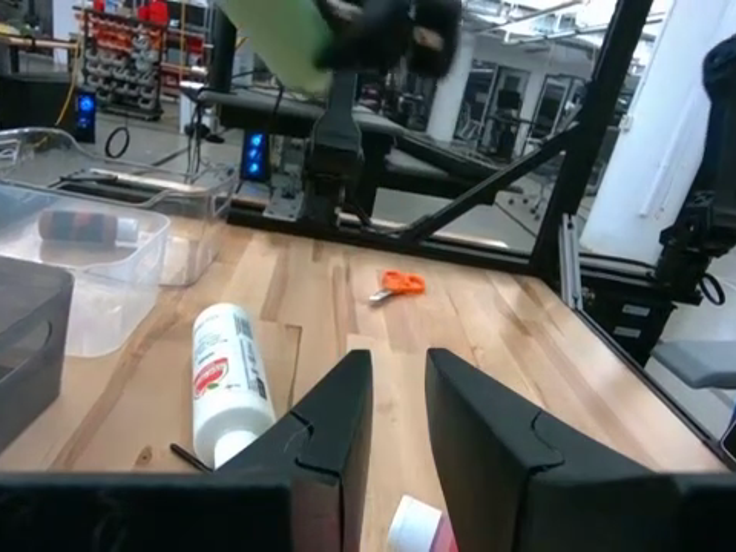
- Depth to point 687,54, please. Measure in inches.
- 123.0 inches
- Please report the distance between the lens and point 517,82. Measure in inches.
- 154.6 inches
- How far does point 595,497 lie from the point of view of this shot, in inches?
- 1.8 inches
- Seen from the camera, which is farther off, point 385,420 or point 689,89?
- Point 689,89
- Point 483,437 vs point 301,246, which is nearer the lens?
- Point 483,437
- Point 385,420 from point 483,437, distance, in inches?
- 12.4 inches
